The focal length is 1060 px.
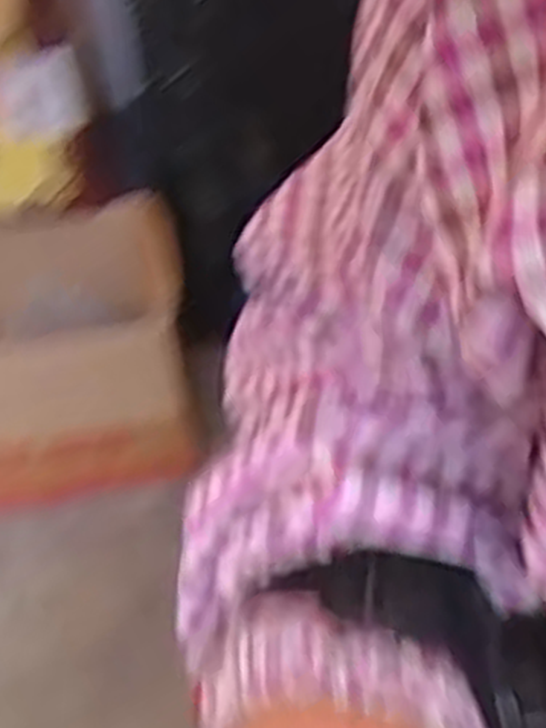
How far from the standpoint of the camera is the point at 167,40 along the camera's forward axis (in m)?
0.886

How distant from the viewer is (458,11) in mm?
181

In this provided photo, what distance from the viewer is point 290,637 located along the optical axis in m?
0.250

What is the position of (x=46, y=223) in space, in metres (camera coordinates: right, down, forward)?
(-0.204, -0.126, 0.930)

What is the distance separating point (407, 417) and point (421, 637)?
60 mm

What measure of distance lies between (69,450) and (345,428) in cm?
63.8

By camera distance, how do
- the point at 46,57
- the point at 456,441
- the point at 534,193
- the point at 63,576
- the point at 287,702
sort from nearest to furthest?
the point at 534,193 < the point at 287,702 < the point at 456,441 < the point at 46,57 < the point at 63,576

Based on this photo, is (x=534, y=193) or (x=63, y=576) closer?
(x=534, y=193)

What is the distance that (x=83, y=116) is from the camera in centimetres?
87.8

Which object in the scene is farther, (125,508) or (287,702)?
(125,508)

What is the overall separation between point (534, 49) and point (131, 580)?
2.557ft

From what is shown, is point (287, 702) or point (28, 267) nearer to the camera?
point (287, 702)

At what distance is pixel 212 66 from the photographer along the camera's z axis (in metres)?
0.922

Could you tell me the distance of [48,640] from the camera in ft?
2.856

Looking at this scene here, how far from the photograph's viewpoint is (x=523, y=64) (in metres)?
0.174

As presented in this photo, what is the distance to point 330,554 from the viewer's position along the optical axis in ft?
0.915

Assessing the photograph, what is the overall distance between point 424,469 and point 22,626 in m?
0.668

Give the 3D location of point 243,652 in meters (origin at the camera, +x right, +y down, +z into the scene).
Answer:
(-0.007, 0.068, 0.254)

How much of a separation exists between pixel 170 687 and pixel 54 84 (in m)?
0.489

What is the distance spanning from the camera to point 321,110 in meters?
1.023

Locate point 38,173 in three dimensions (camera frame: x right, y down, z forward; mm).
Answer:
(-204, -166, 900)

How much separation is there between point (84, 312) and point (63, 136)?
17.1 cm

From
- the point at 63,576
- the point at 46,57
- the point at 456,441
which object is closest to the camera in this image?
the point at 456,441
